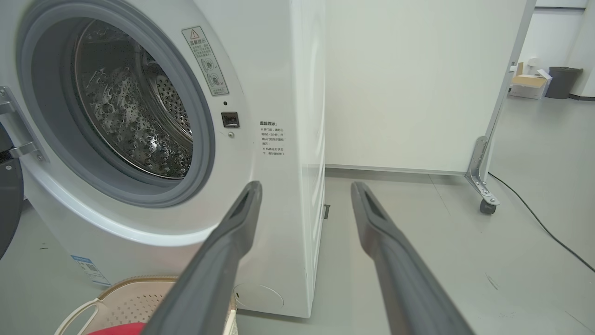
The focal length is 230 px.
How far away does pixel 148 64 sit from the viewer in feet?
1.95

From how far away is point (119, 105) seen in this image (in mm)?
531

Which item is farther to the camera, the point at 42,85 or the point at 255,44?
the point at 42,85

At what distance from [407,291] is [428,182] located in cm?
103.4

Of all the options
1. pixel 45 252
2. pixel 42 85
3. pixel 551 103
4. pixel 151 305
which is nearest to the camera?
pixel 42 85

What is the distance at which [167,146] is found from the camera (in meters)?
0.62

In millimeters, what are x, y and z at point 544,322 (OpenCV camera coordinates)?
(526, 333, 447)

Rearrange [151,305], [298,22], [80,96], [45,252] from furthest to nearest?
[45,252] > [151,305] > [80,96] > [298,22]

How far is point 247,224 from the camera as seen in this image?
8.1 cm

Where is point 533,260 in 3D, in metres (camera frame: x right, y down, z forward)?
(0.638, 0.256, 0.585)

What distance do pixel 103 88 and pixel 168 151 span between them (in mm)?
195

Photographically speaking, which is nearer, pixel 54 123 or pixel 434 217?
pixel 54 123

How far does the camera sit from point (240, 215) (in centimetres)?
8.1

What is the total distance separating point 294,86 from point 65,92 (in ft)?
1.31

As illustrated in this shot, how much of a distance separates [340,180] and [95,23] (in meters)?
0.86

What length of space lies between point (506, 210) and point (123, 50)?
1.24 meters

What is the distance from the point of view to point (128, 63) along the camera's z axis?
0.56 metres

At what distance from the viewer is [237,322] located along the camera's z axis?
483mm

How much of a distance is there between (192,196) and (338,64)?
62.0 cm

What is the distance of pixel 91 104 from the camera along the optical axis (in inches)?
16.62

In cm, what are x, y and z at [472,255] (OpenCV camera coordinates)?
(48.5, 24.7, 61.6)

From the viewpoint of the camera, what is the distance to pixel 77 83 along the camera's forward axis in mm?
381

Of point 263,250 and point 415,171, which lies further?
point 415,171
